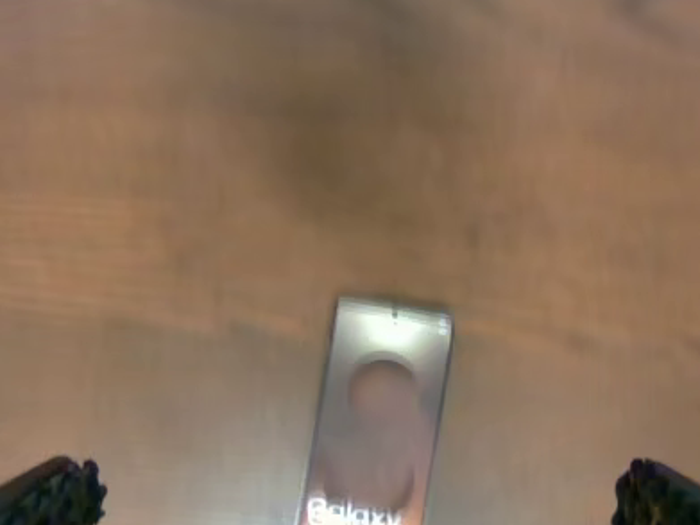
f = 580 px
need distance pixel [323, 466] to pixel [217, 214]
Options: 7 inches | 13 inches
7 inches
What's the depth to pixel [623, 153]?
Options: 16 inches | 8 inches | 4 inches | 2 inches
16 inches
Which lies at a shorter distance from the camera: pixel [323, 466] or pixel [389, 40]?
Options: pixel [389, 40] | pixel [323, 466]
pixel [323, 466]
